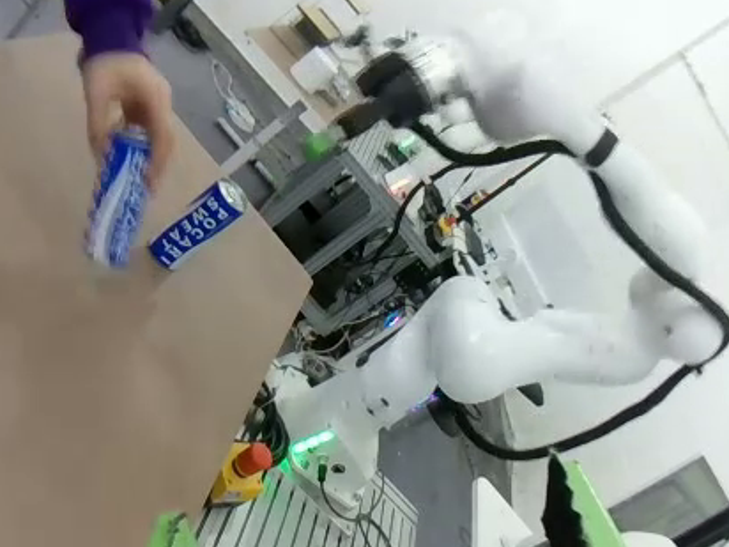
hey which is further back, point (331, 365) or point (604, 160) Answer: point (331, 365)
Need depth of point (627, 15) from the camera. In cm, please. Digits only. Answer: 368
Point (616, 121) — depth (cm)? Digits only. Answer: 400
What distance is point (483, 358) from the camera at (cm)? Digits only. Answer: 87
Looking at this photo, what's the depth of point (598, 66) (cm)? Digits only. Answer: 386
Point (243, 411) — depth (cm)? Digits only. Answer: 76
So how far is point (483, 358) from point (243, 411) (cm)? Digits only. Answer: 34
Measure point (616, 121) to point (331, 365), straight line. In cm, please. Digits only. Answer: 264
